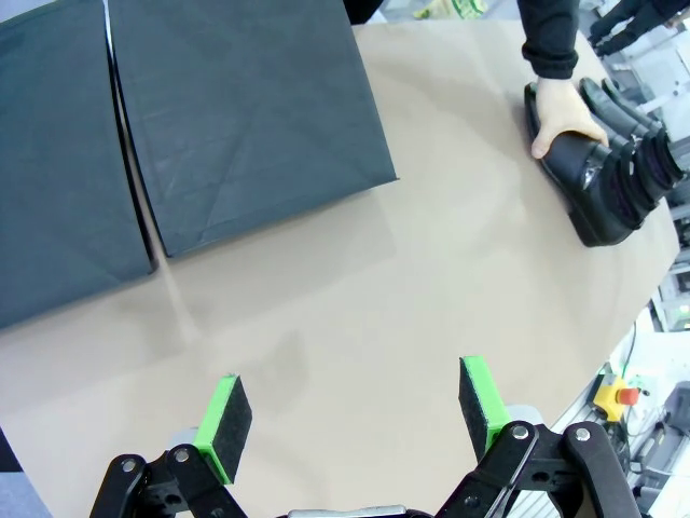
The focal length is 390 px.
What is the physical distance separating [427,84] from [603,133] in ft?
0.889

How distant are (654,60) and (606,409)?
3.519 metres

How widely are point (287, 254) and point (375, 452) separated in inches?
8.64

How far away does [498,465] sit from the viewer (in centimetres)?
7.9

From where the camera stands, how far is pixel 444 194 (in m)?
0.449

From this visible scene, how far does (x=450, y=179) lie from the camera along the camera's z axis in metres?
0.456

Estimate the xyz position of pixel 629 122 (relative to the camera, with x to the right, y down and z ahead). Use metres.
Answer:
(0.532, -0.270, 0.567)

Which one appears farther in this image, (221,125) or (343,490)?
(343,490)

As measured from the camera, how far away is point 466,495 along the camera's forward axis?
0.072m

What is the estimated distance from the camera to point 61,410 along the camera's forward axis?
0.886 feet

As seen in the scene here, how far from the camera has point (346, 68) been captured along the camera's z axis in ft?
1.071

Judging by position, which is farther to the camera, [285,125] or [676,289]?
[676,289]

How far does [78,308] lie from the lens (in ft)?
0.961

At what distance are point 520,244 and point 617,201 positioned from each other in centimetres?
17.1

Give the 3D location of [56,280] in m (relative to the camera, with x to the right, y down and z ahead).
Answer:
(-0.217, 0.011, 0.236)

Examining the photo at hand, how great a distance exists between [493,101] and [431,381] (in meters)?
0.400

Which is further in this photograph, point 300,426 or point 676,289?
point 676,289

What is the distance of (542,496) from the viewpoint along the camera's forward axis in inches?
23.62

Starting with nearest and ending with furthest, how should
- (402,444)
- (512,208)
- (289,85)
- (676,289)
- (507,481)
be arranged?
(507,481), (289,85), (402,444), (512,208), (676,289)

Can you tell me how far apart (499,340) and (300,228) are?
0.891ft

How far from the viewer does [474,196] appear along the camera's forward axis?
1.530 feet

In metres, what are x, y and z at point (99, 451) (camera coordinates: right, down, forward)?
(-0.224, 0.168, 0.276)

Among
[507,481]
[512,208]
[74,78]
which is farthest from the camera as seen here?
[512,208]
